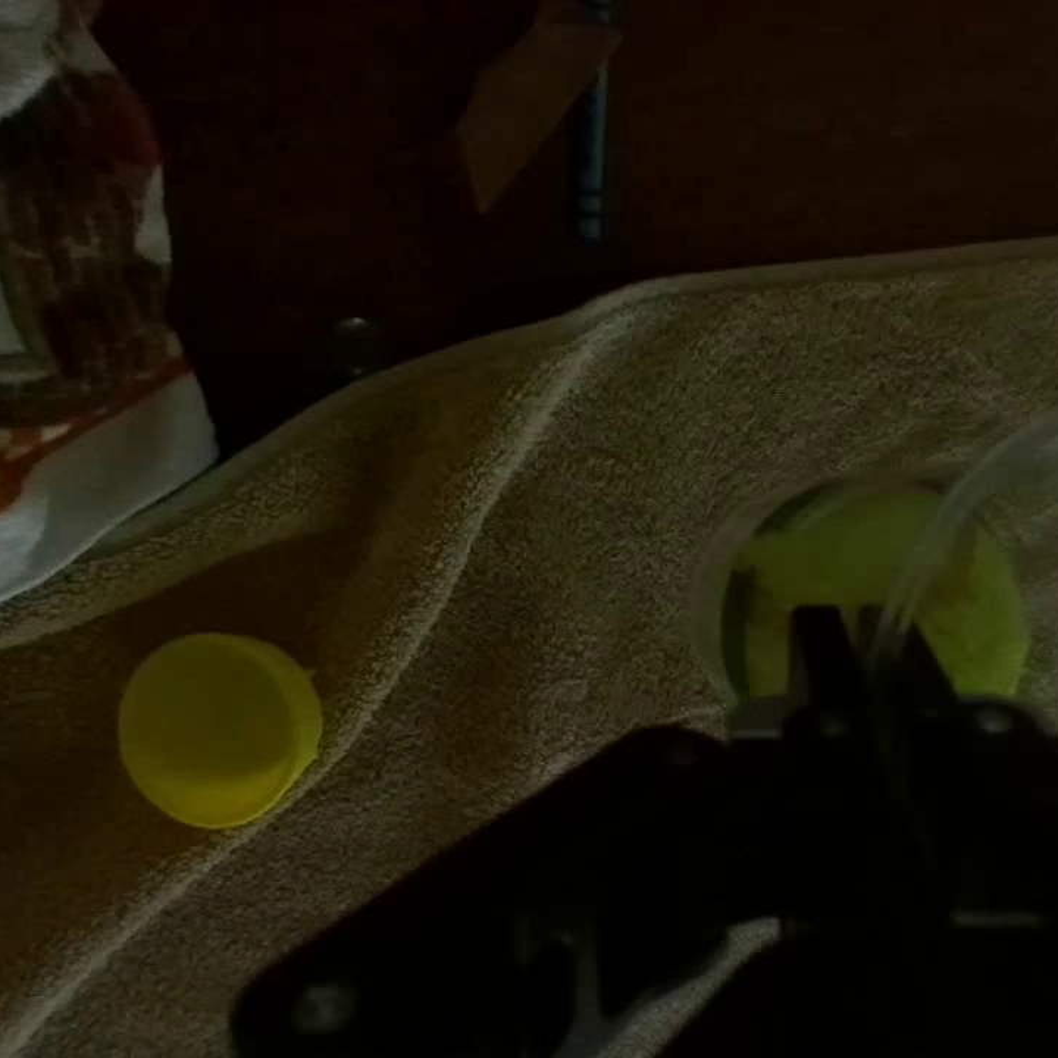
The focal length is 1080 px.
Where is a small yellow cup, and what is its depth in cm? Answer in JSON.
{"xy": [221, 707], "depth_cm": 33.6}
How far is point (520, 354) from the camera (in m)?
0.337
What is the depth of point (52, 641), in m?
0.343
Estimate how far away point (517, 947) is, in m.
0.093
